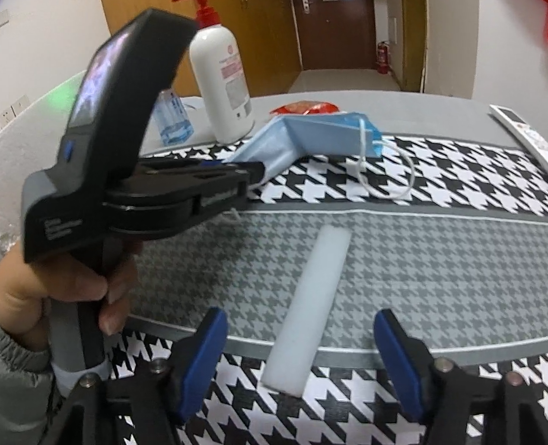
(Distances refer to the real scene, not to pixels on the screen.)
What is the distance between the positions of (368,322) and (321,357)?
1.29 inches

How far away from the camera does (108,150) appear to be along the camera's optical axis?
3.29 inches

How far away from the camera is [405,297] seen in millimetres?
137

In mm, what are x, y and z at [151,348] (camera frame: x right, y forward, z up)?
(-84, 148, -80)

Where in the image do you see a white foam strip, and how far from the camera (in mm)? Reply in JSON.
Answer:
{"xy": [310, 309], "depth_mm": 136}

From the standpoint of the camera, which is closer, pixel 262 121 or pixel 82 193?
pixel 82 193

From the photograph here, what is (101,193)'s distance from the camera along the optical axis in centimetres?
8.5

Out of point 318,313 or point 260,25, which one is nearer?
point 318,313

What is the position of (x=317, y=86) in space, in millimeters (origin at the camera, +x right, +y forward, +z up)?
(448, 2690, 1547)

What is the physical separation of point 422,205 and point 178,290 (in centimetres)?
19.5

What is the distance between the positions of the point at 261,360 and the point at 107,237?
0.328 feet

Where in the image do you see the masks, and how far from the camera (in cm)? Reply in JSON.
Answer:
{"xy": [321, 134], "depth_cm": 21.6}

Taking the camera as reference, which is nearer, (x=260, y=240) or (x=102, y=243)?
(x=102, y=243)

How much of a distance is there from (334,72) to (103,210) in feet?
12.06

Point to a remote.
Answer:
(533, 140)

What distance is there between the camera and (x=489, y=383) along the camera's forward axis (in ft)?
0.16

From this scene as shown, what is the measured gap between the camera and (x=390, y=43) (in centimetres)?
256.3

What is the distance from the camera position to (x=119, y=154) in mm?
89

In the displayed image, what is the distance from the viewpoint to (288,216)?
20.5 cm

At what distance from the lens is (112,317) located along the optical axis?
0.12 meters
